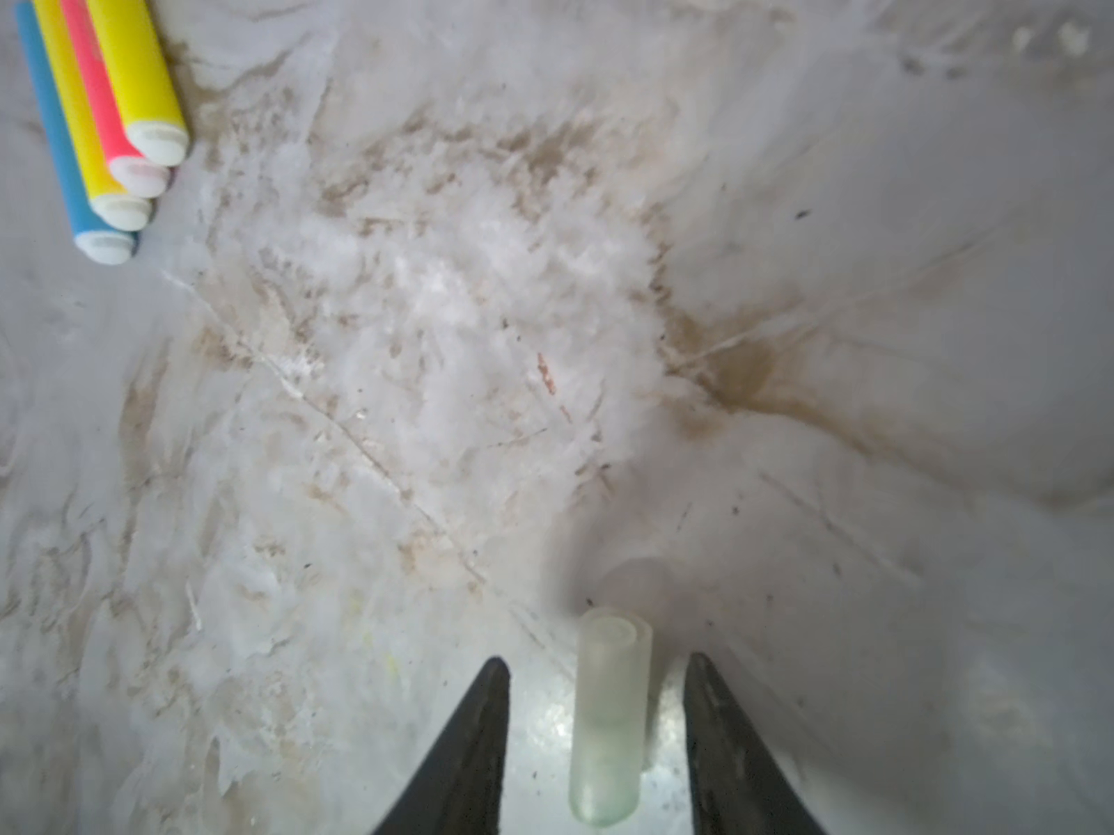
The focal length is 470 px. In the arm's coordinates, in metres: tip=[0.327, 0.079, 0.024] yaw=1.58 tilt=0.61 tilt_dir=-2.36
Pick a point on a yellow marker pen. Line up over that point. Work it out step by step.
Yellow marker pen: at (159, 108)
Where the gripper would land: (599, 671)
Gap right in the picture ≈ -0.152 m
Gap up in the picture ≈ 0.140 m
Picture right, in the arm's axes = (cos(yaw), sin(yaw)) = (cos(1.58), sin(1.58)) = (-0.009, 1.000)
Picture up, in the arm's axes = (-sin(yaw), cos(yaw)) = (-1.000, -0.009)
Move = gap right * picture right + gap up * picture up = -0.152 * (-0.009, 1.000) + 0.140 * (-1.000, -0.009) = (-0.139, -0.153) m
New position = tip + move = (0.327, 0.079) + (-0.139, -0.153) = (0.188, -0.074) m
Distance to move = sqrt((-0.139)^2 + (-0.153)^2) = 0.207 m
Lined up already (within 0.02 m)? 0.207 >= 0.02, so no
